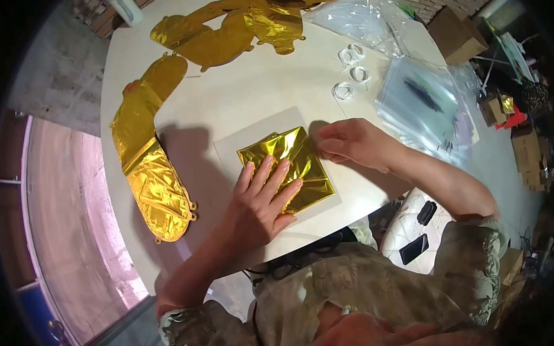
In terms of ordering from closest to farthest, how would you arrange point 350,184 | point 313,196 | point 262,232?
point 262,232
point 350,184
point 313,196

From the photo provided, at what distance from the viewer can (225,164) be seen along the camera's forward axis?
338mm

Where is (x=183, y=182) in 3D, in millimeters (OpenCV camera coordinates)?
(-179, 15, 335)

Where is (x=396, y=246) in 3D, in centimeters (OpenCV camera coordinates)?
(48.3, 29.2, 62.7)

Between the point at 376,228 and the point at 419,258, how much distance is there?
37.1cm

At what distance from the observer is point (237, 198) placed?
0.307 meters

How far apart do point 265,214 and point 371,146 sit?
0.609 feet

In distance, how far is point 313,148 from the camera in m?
0.328

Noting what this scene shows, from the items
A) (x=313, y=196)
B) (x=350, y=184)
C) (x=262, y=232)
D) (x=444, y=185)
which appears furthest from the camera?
(x=313, y=196)

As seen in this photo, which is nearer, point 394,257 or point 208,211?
point 208,211

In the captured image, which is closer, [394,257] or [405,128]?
[405,128]

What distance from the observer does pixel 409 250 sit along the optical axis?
0.851 m

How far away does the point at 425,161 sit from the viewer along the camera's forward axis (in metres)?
0.195

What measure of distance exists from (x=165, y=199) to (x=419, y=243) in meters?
1.248

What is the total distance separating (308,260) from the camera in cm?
34.5

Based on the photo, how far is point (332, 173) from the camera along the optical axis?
12.85 inches

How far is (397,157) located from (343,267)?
0.191 metres

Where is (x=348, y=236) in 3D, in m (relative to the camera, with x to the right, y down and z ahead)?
(0.186, 0.165, 0.460)

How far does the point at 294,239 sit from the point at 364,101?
300 millimetres

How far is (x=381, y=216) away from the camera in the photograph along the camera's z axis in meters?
1.011

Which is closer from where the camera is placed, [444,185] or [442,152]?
[444,185]

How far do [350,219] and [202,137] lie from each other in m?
0.313

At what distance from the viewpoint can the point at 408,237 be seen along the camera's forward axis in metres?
0.626
